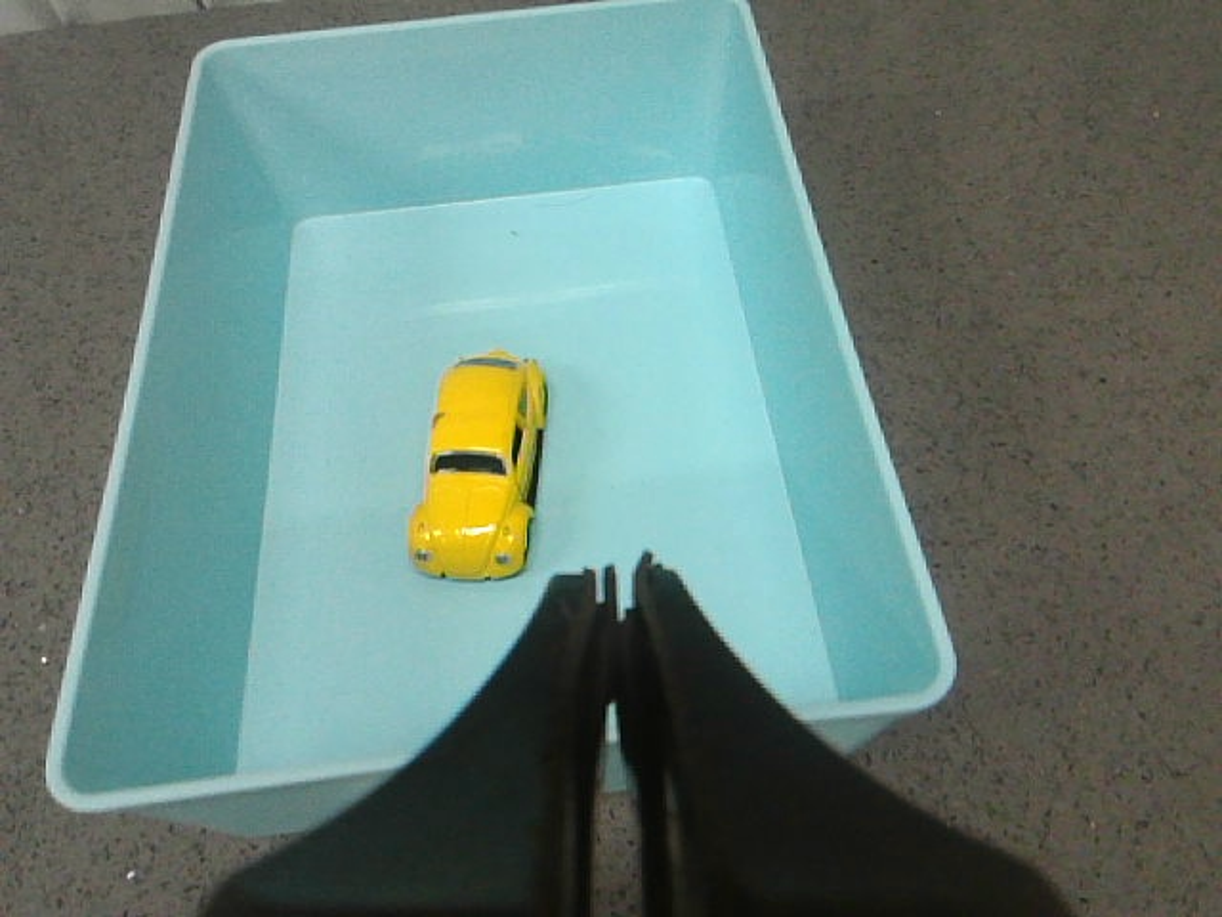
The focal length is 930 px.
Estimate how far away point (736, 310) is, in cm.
44.3
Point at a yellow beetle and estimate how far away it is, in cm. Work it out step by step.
Pixel: (468, 526)
Edges: (461, 577), (495, 351)
Apparent span = √((495 - 461)² + (577 - 351)²) = 229 px
Physical span ≈ 9.5 cm
Depth = focal length · physical span / apparent span = 930 · 9.5 / 229 = 38.6 cm
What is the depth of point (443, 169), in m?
0.47
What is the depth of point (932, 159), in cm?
49.5
